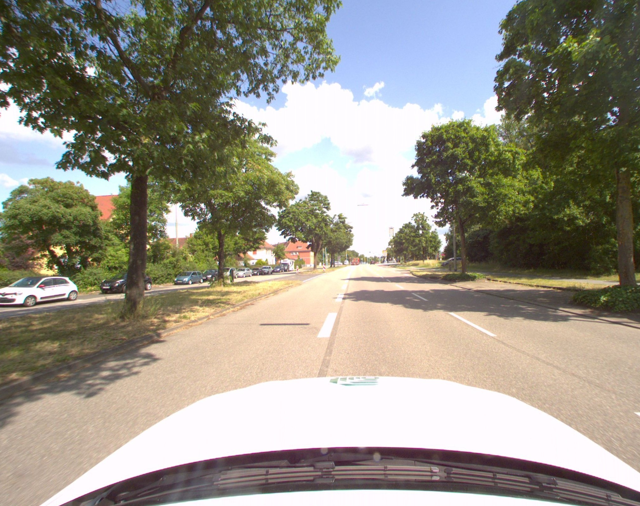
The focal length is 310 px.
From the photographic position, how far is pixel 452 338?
6.07 m

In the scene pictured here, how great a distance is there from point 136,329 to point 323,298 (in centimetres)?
804

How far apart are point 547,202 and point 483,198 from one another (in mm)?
5467

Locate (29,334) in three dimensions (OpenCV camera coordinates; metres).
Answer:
(-6.43, 1.80, 7.49)

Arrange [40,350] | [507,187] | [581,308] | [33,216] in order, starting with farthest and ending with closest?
[33,216]
[507,187]
[581,308]
[40,350]

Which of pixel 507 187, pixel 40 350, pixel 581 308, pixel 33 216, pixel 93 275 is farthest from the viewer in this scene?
pixel 93 275

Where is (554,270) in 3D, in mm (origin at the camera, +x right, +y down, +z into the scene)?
(18997, 1359, 22849)

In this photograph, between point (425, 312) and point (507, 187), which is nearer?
point (425, 312)

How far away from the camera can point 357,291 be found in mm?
16712

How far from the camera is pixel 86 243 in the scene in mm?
25246

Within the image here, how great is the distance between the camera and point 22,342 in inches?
263

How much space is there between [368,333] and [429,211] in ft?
75.3

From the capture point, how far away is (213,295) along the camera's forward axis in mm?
15013

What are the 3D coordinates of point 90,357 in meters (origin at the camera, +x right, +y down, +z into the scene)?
(-3.69, 1.68, 5.33)

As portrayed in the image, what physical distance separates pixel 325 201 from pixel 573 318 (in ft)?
152

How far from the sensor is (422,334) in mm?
6502

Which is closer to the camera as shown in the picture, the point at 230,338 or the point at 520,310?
the point at 230,338

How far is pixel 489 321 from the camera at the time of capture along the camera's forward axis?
296 inches

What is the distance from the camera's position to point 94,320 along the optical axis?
8.88 meters

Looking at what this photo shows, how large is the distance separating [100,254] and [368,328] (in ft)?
88.1

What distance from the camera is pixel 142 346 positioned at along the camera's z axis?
6206mm

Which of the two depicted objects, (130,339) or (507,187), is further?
(507,187)

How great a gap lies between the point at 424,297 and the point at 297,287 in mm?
9529
